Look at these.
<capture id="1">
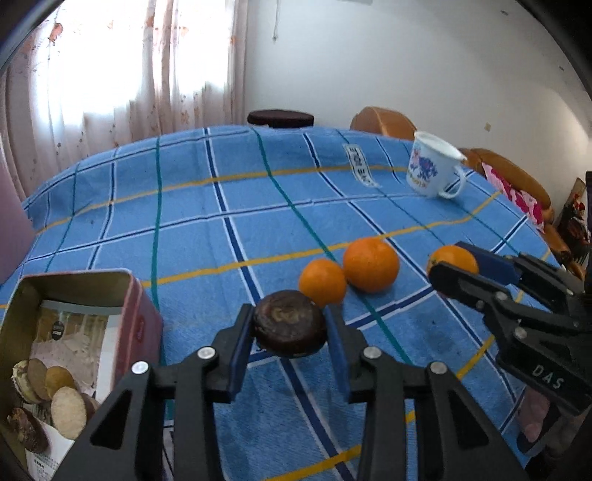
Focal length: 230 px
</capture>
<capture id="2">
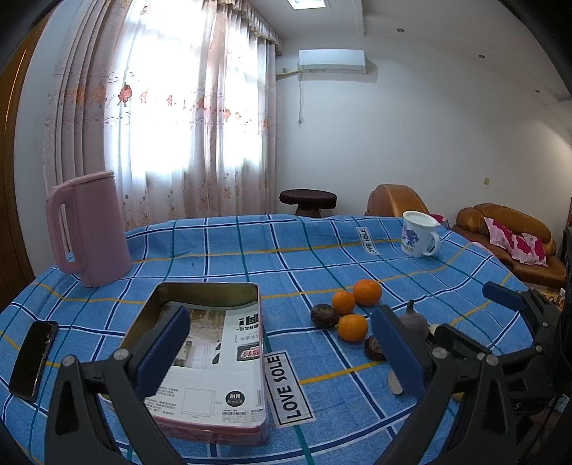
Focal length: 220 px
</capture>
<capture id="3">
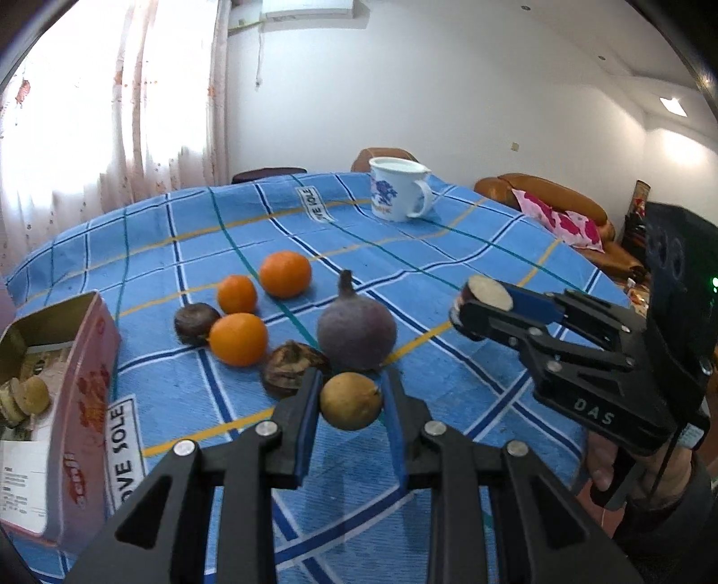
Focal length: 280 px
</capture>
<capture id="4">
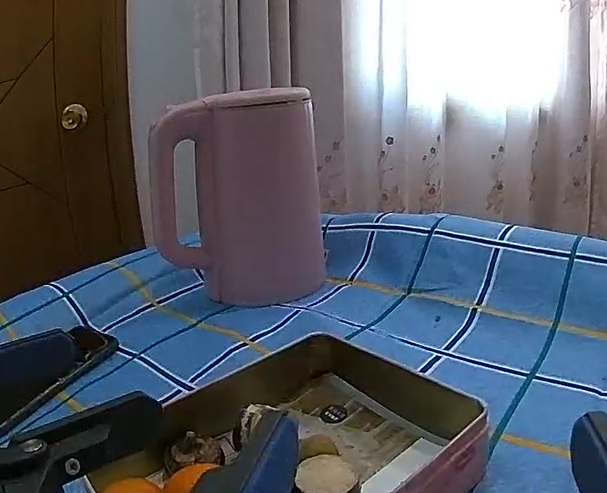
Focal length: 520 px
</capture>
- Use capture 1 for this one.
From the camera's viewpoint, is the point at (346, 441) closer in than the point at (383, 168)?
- Yes.
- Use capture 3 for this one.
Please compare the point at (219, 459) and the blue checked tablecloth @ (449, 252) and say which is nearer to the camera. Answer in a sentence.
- Of the point at (219, 459) and the blue checked tablecloth @ (449, 252), nearest the camera position is the point at (219, 459).
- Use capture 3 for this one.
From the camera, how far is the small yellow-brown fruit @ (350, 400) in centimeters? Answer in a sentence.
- The camera's distance to the small yellow-brown fruit @ (350, 400) comes out to 10.2 centimetres.
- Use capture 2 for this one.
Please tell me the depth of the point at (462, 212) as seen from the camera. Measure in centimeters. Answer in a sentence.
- Measured from the camera, the point at (462, 212) is 196.3 centimetres away.
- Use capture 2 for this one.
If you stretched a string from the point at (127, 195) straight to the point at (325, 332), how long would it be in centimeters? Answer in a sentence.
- A string stretched from the point at (127, 195) to the point at (325, 332) would measure 109.1 centimetres.
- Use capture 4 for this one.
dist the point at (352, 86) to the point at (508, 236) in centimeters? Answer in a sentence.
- The distance from the point at (352, 86) to the point at (508, 236) is 74.2 centimetres.
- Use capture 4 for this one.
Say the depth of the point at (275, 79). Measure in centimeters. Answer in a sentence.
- The z-distance from the camera to the point at (275, 79) is 107.3 centimetres.
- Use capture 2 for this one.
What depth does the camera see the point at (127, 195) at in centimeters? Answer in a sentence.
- The picture puts the point at (127, 195) at a depth of 88.4 centimetres.
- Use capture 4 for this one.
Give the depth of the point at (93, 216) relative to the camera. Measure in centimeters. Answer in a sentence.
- From where the picture was taken, the point at (93, 216) is about 114.9 centimetres away.
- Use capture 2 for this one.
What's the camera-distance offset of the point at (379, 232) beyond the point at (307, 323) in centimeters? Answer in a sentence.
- Along the optical axis, the point at (379, 232) is offset behind the point at (307, 323) by 26.0 centimetres.
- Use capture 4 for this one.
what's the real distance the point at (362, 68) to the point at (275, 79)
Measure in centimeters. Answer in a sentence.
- Going straight from the point at (362, 68) to the point at (275, 79) covers 21.2 centimetres.
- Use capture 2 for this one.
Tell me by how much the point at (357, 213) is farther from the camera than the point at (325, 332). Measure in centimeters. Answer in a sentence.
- The additional distance from the camera to the point at (357, 213), beyond the point at (325, 332), is 227.4 centimetres.
